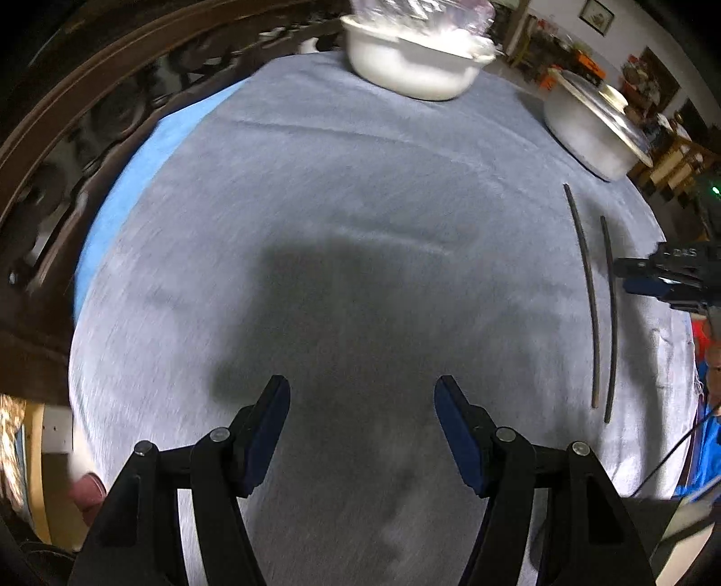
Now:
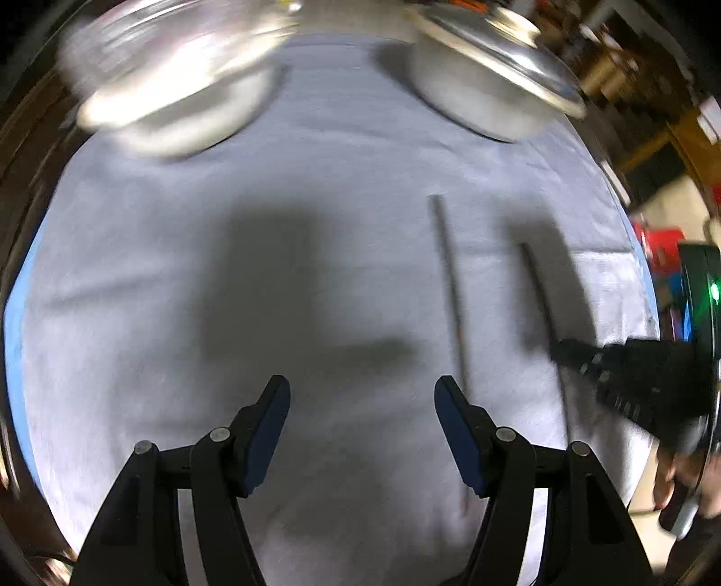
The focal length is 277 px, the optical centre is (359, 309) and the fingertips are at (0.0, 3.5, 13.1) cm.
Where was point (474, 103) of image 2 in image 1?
[584, 140]
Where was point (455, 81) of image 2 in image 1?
[574, 122]
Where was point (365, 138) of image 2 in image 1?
[518, 137]
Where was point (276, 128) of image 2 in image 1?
[465, 109]
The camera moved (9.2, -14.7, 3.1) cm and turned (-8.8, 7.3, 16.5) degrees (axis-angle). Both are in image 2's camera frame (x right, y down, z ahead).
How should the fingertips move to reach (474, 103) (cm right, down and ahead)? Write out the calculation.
Same point in image 1: (584, 140)
Lens distortion: too large to triangulate
Depth by eye ≈ 18.8 cm
Right of the camera ≈ 10.6 cm
Down from the camera ≈ -19.1 cm
Offset = (right, down, depth) - fingertips = (10.6, -19.1, 18.8) - (0.0, 3.5, 13.1) = (10.6, -22.6, 5.7) cm
Between the fingers? no
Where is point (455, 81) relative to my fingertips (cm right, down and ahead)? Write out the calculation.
Same point in image 1: (574, 122)
Lens distortion: too large to triangulate
Depth by eye ≈ 17.6 cm
Right of the camera ≈ 8.7 cm
Down from the camera ≈ -20.7 cm
Offset = (right, down, depth) - fingertips = (8.7, -20.7, 17.6) - (0.0, 3.5, 13.1) = (8.7, -24.2, 4.5) cm
Between the fingers? no
